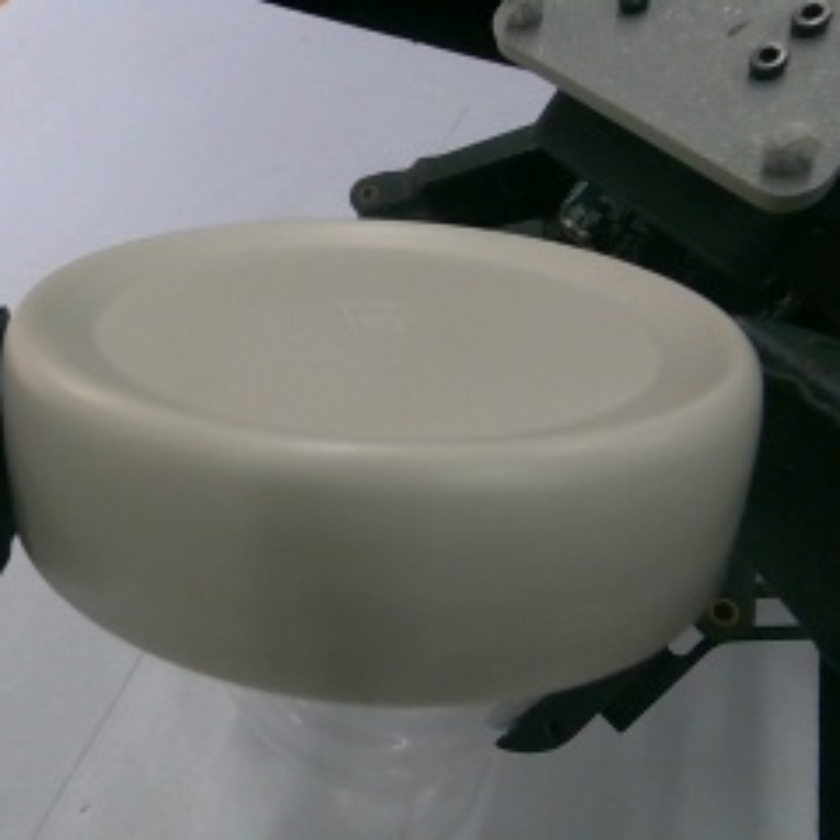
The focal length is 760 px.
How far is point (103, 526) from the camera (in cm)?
6.8
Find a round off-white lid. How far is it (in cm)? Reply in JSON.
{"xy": [400, 544], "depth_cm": 6.0}
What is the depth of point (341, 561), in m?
0.06
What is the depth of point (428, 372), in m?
0.08
